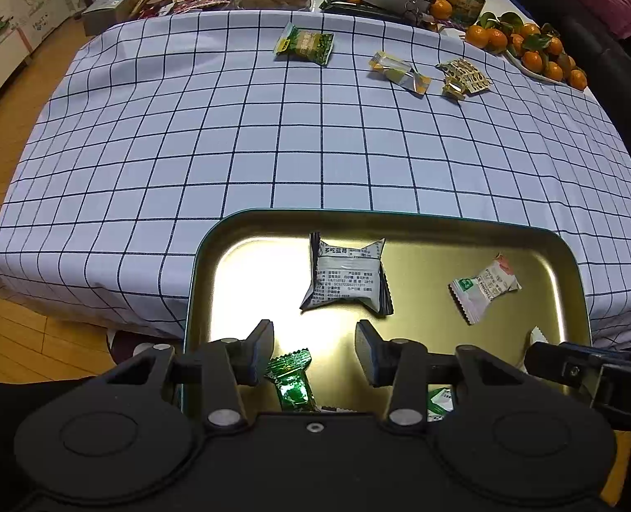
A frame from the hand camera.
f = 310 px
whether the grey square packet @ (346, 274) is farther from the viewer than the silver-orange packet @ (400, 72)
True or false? False.
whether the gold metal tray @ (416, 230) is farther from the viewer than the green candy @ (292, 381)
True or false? True.
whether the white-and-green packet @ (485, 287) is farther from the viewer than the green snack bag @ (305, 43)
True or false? False.
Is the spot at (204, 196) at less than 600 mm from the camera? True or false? True.
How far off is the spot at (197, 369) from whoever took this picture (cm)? 9.0 cm.
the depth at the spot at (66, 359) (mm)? 456 mm.
